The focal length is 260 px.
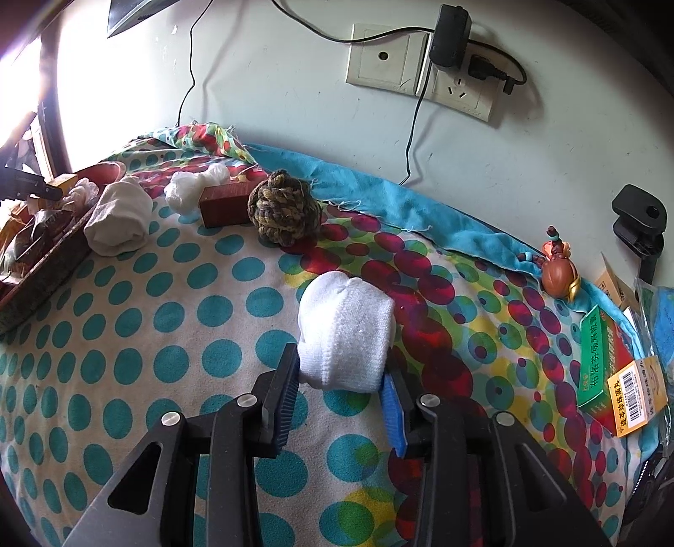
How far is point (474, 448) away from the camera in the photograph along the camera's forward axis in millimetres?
62

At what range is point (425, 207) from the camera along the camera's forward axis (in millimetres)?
253

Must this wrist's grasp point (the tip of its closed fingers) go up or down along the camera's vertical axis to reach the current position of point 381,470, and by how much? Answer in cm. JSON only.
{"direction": "down", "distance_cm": 5.2}

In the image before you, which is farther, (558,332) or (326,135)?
(326,135)

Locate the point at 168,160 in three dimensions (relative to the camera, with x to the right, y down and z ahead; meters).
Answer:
(-0.271, -0.202, 0.318)

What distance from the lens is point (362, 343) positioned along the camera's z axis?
0.338ft

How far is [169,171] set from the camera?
0.29m

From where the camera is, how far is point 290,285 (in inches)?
6.90

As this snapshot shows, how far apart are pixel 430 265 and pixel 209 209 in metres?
0.19

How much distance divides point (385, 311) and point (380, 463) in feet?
0.25

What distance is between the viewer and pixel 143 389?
0.11m

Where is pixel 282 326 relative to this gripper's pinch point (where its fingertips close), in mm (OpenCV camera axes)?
(-34, -12, 23)

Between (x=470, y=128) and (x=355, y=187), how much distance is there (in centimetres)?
15.2

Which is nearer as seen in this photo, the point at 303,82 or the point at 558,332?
the point at 558,332

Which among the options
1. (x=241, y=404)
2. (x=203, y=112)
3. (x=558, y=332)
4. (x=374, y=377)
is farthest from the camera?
(x=203, y=112)

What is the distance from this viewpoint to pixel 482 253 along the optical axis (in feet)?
0.71

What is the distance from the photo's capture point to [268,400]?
7.7 centimetres

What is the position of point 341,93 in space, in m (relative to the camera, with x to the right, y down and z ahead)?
(0.006, -0.235, 0.254)

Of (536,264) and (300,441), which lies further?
(536,264)

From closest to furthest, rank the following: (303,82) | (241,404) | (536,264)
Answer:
(241,404) < (536,264) < (303,82)

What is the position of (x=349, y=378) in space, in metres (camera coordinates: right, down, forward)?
(0.005, 0.038, 0.102)

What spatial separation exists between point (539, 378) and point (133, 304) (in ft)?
0.99

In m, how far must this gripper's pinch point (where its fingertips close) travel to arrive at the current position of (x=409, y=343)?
0.05

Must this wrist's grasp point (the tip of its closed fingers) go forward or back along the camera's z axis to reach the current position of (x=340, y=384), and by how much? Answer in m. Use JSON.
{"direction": "back", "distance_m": 0.026}

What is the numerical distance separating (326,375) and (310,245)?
0.12 m

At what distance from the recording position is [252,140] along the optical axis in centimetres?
34.7

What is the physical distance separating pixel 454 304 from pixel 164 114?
61.8cm
